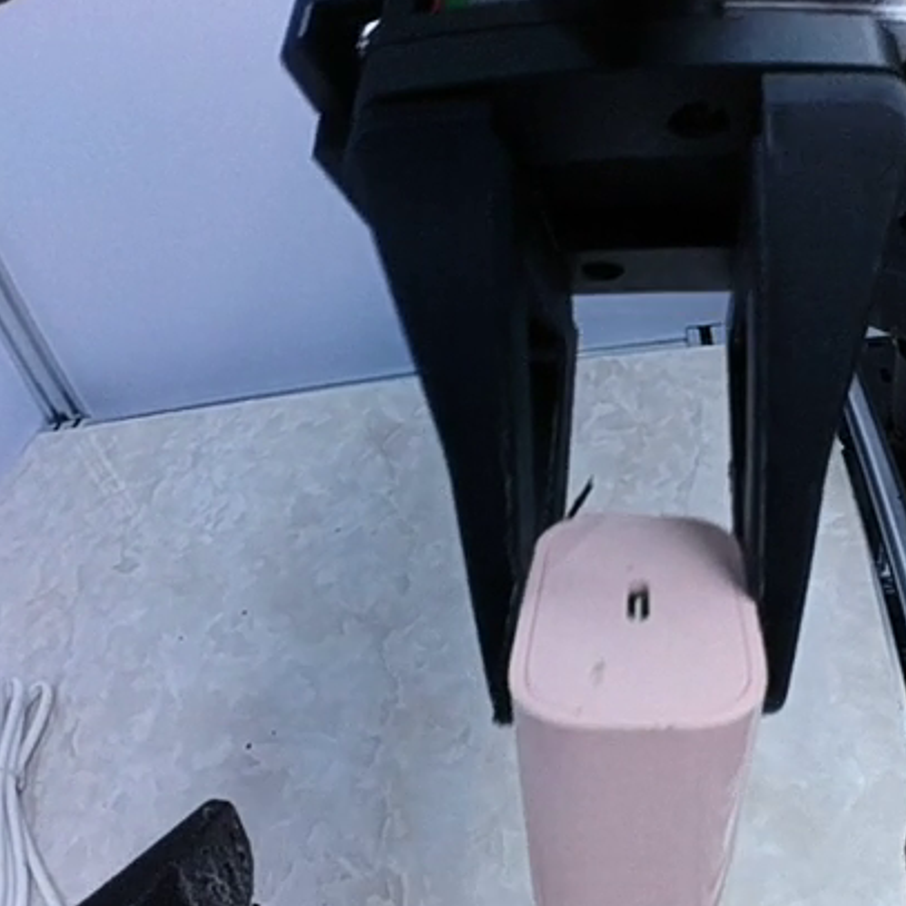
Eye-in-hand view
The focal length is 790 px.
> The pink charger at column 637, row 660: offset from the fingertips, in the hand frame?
right: 0.6 centimeters, up: 3.2 centimeters, forward: 0.0 centimeters
